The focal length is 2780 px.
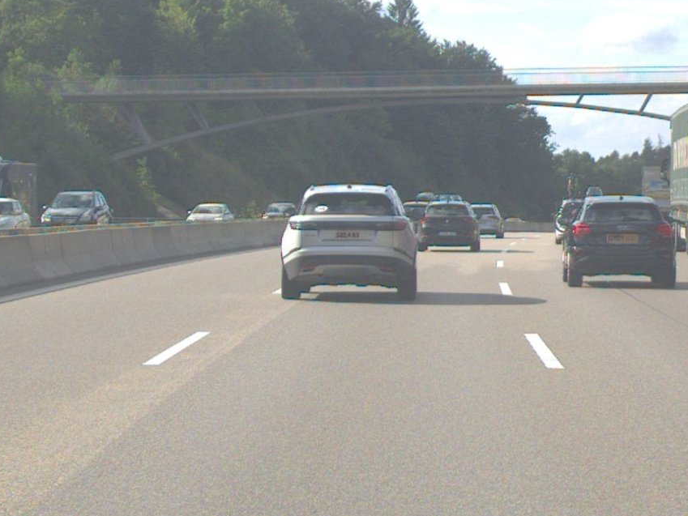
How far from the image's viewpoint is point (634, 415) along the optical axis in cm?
1908

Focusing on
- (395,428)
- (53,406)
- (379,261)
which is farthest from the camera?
(379,261)

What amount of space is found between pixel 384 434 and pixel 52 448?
227cm

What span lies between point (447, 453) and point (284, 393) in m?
4.64

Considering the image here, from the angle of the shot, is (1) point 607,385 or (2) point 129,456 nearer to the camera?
(2) point 129,456

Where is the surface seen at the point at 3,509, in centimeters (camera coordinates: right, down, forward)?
(-162, 119, 1328)

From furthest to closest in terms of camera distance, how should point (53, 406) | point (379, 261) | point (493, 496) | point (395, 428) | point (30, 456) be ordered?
point (379, 261) → point (53, 406) → point (395, 428) → point (30, 456) → point (493, 496)

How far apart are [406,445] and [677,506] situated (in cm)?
351

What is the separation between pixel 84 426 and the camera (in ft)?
58.7

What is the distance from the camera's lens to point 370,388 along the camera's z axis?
21.5 meters

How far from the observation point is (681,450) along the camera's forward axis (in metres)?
16.4

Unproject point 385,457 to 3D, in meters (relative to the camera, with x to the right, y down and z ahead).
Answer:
(0.24, 1.14, 15.96)

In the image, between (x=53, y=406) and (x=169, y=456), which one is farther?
(x=53, y=406)

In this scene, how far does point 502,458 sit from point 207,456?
5.52 ft

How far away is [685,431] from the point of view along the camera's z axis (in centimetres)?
1774

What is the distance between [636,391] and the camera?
69.6 feet

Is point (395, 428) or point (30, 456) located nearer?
point (30, 456)

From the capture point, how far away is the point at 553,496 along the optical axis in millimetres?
13980

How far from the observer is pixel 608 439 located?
56.4 ft

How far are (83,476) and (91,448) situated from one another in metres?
1.61

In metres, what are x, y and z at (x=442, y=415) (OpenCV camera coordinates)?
(0.67, 1.07, 19.07)

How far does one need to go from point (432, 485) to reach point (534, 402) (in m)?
5.54

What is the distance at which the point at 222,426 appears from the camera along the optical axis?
18.2m
